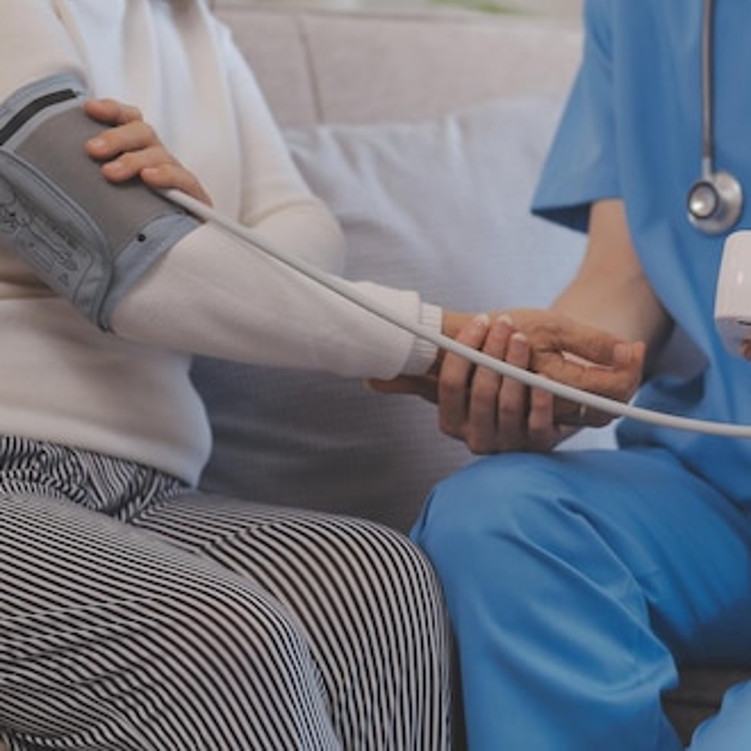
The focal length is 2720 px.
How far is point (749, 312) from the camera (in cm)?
154.7
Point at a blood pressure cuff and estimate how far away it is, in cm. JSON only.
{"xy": [64, 199], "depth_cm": 172.3}
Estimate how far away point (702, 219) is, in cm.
191.4
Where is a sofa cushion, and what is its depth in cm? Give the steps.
Position in the image: (408, 244)
Edges: (285, 504), (513, 98)
Size in pixels = √((513 − 285)² + (504 − 98)²) = 466 px
Real size ≈ 38.0 cm
Distance from the camera = focal length × real size / size in pixels = 2720 × 38.0 / 466 = 221.8 cm
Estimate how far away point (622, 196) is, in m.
2.005
